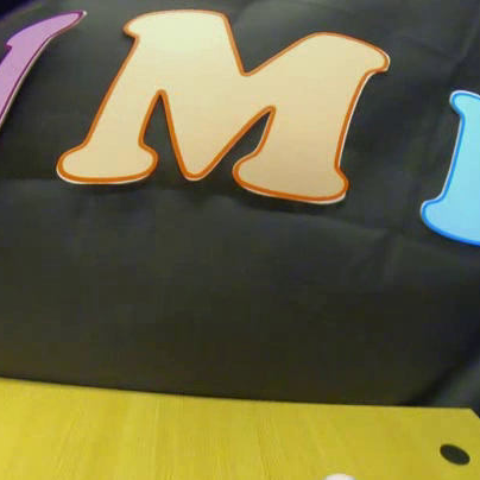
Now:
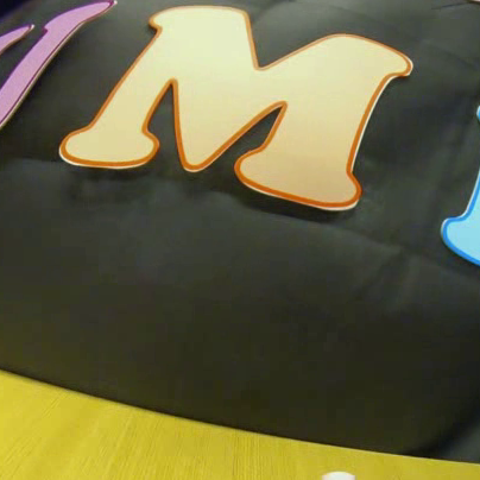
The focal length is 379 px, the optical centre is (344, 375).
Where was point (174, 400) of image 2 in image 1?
[194, 384]
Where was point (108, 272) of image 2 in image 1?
[122, 279]
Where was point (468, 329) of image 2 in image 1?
[447, 295]
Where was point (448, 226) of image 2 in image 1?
[427, 208]
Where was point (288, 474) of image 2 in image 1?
[305, 437]
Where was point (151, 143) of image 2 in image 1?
[149, 156]
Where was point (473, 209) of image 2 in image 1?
[448, 191]
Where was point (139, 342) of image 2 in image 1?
[158, 337]
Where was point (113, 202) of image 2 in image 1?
[118, 215]
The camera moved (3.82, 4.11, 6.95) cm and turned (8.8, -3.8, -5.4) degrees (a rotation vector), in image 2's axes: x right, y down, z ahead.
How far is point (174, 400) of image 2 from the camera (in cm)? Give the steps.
Same point in image 1: (194, 384)
Lens distortion: too large to triangulate
Estimated depth ≈ 49.5 cm
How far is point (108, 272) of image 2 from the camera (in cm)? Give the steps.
Same point in image 1: (122, 279)
Lens distortion: too large to triangulate
Estimated depth ≈ 37.4 cm
